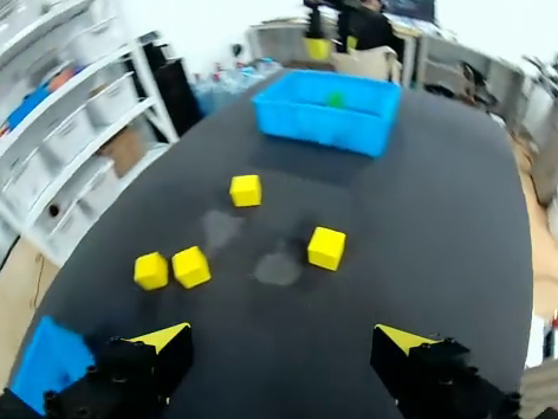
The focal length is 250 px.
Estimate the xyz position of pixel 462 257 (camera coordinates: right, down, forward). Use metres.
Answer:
(0.225, 0.052, 0.240)

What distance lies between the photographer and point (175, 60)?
1.414 metres

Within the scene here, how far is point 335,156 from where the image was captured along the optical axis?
386mm

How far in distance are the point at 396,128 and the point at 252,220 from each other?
33.2cm

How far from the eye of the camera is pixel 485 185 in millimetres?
311

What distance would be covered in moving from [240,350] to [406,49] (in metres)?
2.333

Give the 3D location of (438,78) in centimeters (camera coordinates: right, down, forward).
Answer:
(142.2, -124.2, 170.2)

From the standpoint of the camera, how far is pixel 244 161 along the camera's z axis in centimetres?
40.7

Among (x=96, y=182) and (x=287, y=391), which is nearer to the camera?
(x=287, y=391)

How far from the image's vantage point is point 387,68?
1.409 metres

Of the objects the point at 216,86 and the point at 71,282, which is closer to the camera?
the point at 71,282

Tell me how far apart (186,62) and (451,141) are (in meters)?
2.193

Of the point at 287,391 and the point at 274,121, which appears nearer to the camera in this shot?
the point at 287,391

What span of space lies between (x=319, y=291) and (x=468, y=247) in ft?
0.667

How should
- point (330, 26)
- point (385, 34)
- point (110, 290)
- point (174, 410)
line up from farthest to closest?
point (330, 26) → point (385, 34) → point (110, 290) → point (174, 410)

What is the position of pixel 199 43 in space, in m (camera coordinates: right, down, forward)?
(-0.725, -1.558, 1.845)

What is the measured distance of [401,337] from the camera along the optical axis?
8.2cm

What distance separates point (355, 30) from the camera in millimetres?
1216

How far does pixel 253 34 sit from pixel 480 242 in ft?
9.455

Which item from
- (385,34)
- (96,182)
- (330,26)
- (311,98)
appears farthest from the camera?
(330,26)

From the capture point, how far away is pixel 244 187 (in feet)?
1.052

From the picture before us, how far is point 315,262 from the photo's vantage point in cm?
26.0

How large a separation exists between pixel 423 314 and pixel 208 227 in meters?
0.281
